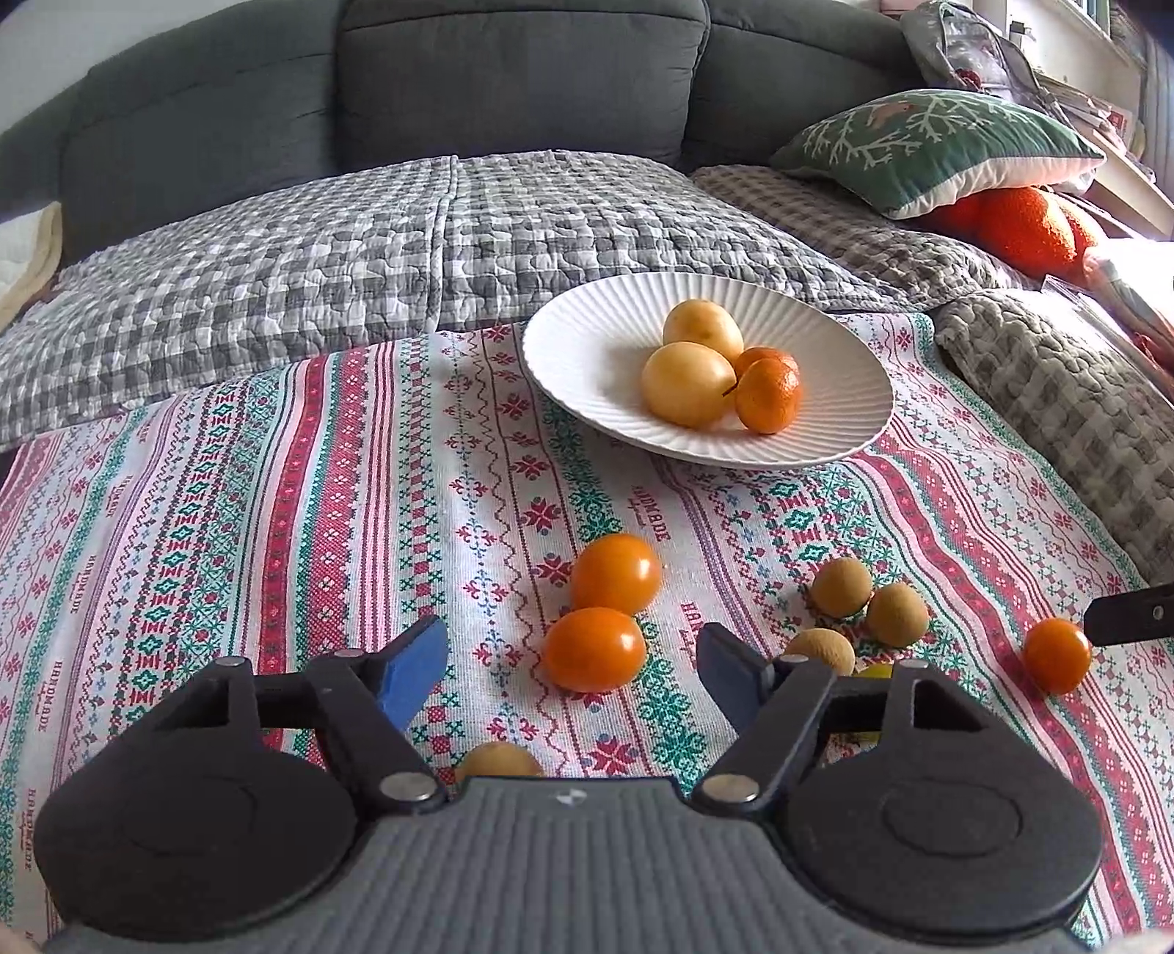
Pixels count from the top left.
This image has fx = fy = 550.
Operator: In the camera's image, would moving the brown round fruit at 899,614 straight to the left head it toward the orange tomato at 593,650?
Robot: yes
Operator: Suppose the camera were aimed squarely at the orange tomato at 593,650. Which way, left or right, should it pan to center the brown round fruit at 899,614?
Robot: right
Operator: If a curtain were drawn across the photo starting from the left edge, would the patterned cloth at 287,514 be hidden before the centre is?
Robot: yes
